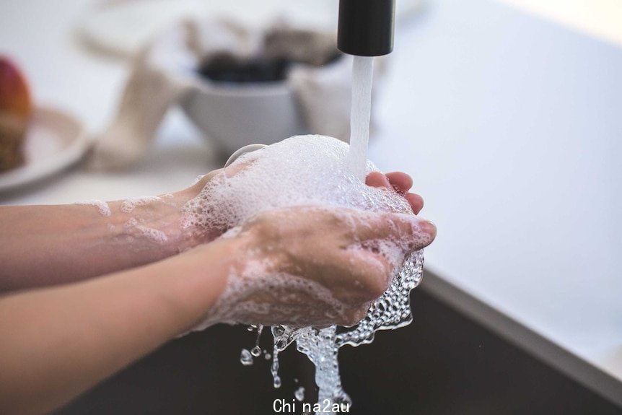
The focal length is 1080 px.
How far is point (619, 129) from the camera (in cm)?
124.4
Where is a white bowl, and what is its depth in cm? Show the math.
Position in the image: (244, 112)
Edges: (182, 107), (303, 121)
Size in the image = √((303 - 182)² + (121 - 107)²) = 122 px
Physical size ≈ 13.0 cm
Distance = focal length · physical size / size in the image = 1080 · 13.0 / 122 = 115.1 cm
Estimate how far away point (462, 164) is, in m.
1.215
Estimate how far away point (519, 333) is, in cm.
98.4
